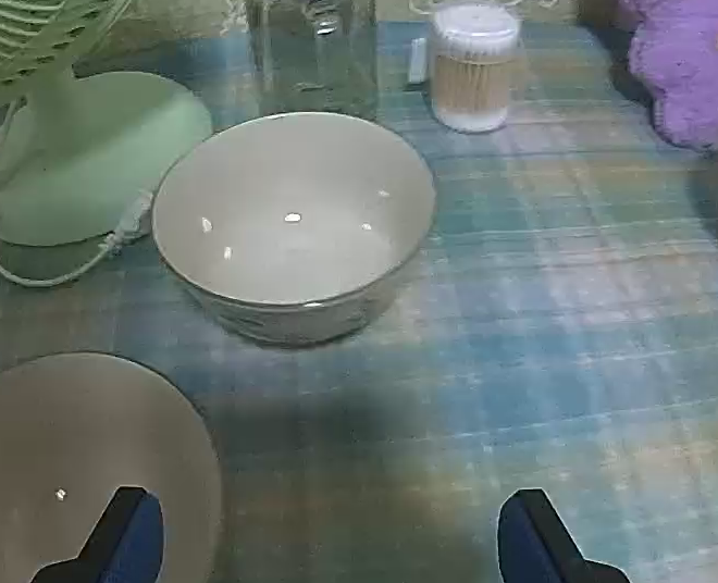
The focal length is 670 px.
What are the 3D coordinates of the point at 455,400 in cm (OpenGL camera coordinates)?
(4.4, -4.9, -30.0)

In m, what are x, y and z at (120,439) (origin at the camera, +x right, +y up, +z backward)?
(-0.089, -0.055, -0.236)

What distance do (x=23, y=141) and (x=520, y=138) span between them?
33.4 centimetres

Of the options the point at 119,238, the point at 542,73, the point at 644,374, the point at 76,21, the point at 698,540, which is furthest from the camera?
the point at 542,73

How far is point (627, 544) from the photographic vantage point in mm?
251

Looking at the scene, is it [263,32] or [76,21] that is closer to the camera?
[76,21]

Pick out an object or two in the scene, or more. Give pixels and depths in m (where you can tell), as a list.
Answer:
- purple plush (704, 11): 0.378 m
- glass jar (312, 20)
- plaid-covered table (551, 347): 0.318 m
- large pale bowl (294, 223): 0.333 m
- grey-green plate (56, 468): 0.240 m

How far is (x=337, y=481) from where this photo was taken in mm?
276

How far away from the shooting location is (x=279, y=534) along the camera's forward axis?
10.27 inches

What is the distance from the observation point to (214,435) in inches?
11.52

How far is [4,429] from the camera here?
22.7 cm

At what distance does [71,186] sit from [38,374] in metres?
0.187

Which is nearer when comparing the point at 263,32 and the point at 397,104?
the point at 263,32

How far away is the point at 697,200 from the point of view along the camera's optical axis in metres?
0.386

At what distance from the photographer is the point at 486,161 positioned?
410 mm

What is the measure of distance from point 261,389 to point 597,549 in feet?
0.547

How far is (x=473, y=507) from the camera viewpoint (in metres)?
0.267

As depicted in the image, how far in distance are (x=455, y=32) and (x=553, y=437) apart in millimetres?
243
